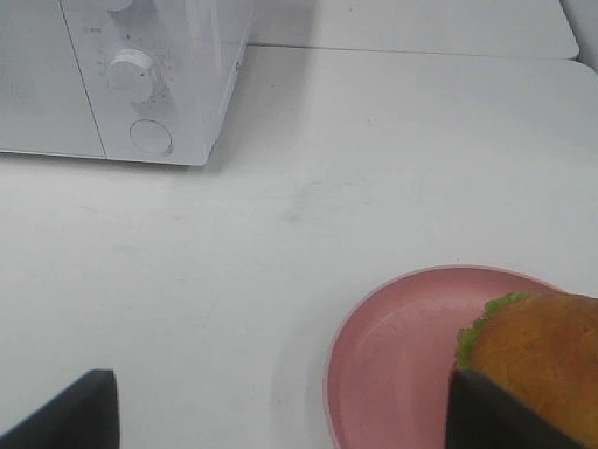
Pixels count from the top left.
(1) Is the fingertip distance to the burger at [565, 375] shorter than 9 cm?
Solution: No.
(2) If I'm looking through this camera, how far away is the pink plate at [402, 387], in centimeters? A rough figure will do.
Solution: About 38 cm.
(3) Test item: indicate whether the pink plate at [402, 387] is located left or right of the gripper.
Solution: Right.
